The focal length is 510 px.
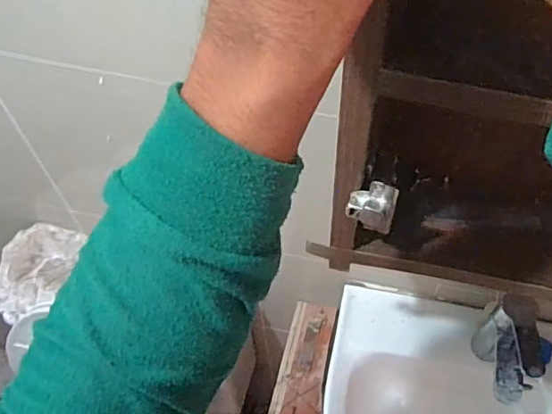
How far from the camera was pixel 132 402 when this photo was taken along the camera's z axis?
0.742 ft

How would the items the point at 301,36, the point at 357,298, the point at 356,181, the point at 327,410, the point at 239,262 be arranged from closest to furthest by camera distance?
the point at 301,36
the point at 239,262
the point at 356,181
the point at 327,410
the point at 357,298

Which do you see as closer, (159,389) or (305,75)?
(305,75)

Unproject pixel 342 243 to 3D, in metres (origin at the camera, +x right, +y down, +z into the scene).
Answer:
(0.064, 0.034, 0.481)

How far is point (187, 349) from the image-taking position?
0.23 m

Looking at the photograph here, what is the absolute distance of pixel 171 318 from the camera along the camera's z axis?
22.3 centimetres

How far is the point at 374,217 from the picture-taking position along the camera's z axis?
1.374ft

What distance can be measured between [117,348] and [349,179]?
242 millimetres

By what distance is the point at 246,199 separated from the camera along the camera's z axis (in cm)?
20.9

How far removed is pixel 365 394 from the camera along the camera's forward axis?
2.544 ft

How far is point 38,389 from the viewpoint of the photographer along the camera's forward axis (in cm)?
22.8

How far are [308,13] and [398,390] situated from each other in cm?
73.0

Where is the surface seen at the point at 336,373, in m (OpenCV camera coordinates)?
(0.087, 0.243, 0.721)

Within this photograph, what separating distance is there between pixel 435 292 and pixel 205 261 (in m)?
0.62

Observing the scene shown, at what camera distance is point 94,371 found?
22.2 cm

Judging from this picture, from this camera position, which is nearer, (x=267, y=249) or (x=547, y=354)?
(x=267, y=249)

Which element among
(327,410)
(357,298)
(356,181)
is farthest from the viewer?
(357,298)

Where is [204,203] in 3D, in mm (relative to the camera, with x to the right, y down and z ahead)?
(-28, -1, 209)

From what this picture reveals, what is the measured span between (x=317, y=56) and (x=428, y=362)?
731 mm

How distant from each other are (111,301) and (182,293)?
0.03m

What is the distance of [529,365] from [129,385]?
510mm

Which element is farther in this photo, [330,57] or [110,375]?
[110,375]

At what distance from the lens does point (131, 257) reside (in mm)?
223
